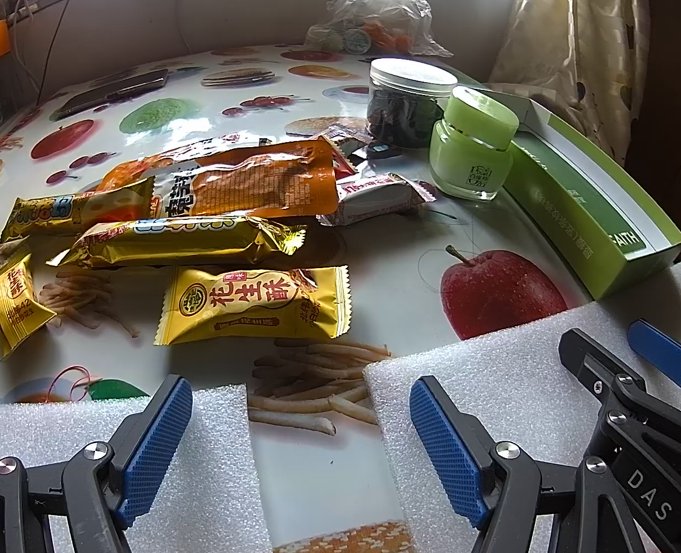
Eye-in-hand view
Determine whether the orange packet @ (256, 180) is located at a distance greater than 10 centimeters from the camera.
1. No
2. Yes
2
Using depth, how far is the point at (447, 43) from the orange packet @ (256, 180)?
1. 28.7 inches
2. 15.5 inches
1
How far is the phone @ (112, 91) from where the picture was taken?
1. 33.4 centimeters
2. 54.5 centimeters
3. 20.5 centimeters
1
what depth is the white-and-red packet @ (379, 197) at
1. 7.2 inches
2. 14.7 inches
1
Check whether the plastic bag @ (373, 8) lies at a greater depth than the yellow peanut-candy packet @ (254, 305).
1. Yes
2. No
1
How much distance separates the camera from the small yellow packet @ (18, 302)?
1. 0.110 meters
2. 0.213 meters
1
